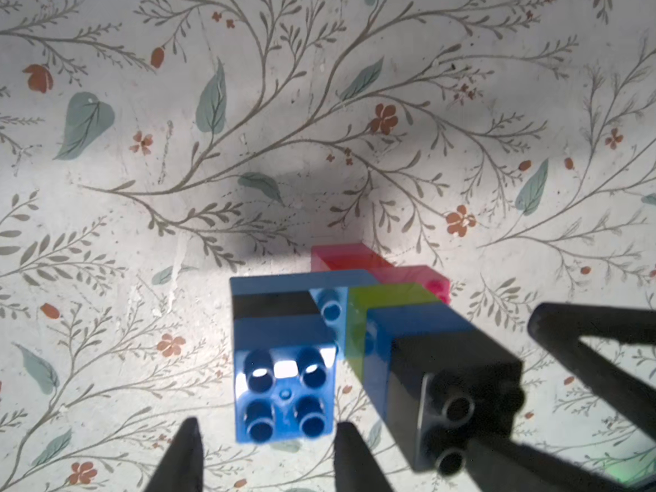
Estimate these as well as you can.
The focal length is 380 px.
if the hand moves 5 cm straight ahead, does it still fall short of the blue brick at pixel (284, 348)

no

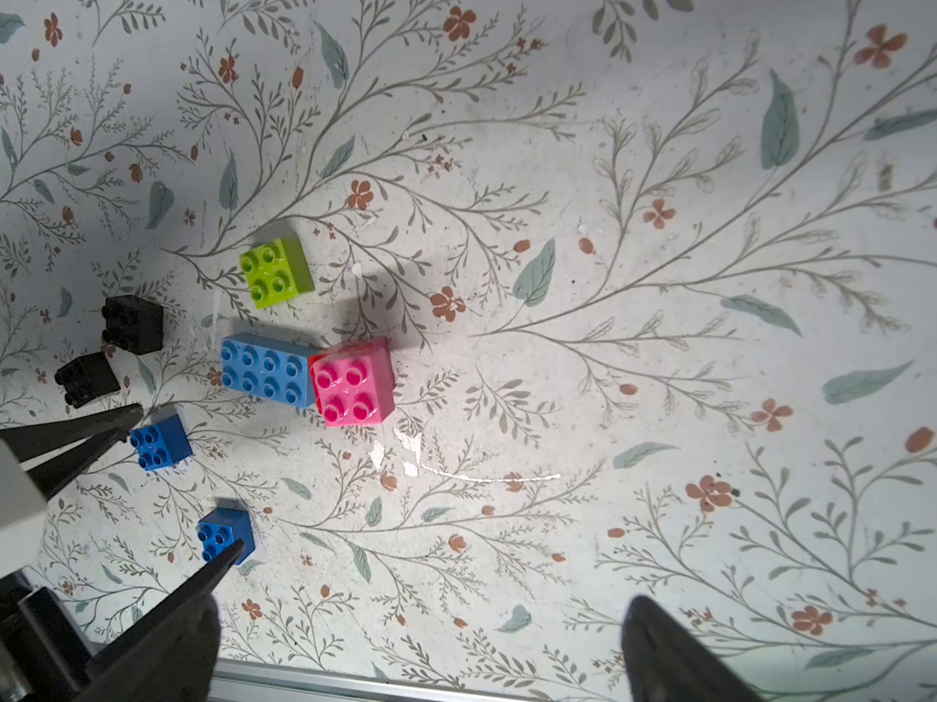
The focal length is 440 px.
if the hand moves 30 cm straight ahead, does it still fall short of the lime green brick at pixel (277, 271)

no

